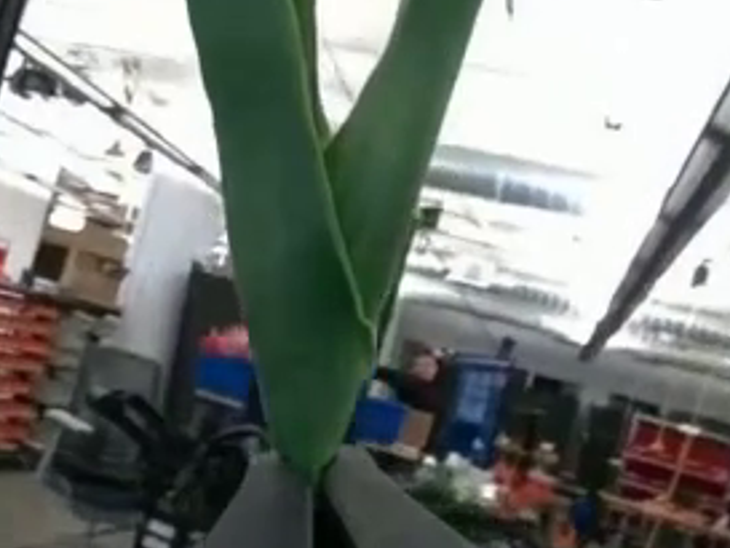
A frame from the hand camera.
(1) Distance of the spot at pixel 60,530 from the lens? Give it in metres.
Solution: 4.373m from the camera.
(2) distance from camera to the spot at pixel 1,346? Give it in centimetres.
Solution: Depth: 467.6cm.
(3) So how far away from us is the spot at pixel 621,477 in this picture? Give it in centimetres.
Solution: The depth is 513.8cm.
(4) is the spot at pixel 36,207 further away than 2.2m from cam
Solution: yes
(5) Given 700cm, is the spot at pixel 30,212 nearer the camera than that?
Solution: yes
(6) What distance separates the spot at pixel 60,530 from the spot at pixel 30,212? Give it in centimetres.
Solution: Best guess: 184.5cm.
